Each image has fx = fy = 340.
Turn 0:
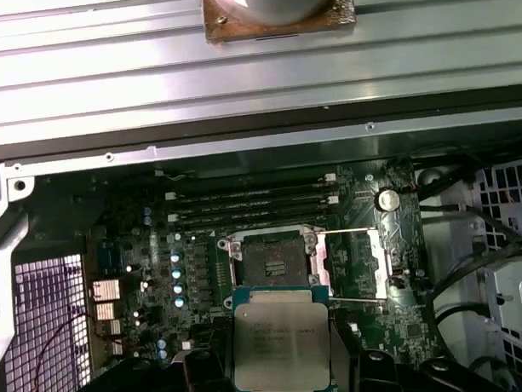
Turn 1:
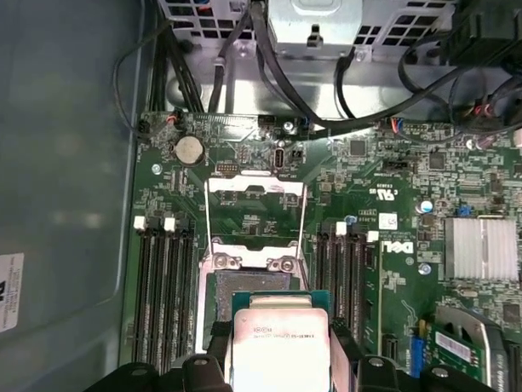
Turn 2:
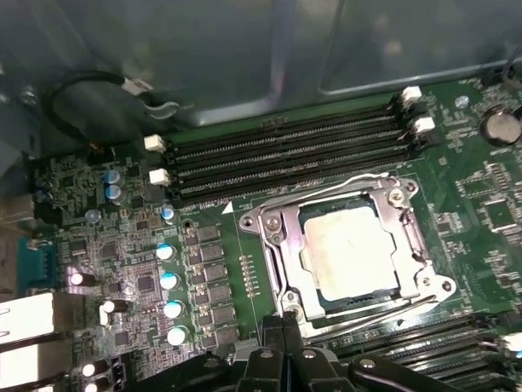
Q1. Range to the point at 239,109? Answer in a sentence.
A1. It's 8 inches away.

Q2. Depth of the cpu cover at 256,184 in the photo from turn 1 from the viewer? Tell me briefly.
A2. Roughly 8 inches.

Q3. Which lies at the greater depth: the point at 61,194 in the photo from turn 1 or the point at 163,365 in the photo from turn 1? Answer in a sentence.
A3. It would be the point at 163,365 in the photo from turn 1.

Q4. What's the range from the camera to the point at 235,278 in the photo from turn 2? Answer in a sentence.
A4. It's roughly 7 inches from the lens.

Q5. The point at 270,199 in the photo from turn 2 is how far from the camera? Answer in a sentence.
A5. It's about 7 inches away.

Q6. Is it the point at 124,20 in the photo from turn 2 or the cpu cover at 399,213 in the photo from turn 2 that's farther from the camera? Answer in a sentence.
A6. The cpu cover at 399,213 in the photo from turn 2 sits farther back.

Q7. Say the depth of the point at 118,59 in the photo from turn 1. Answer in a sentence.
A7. I'd estimate 8 inches.

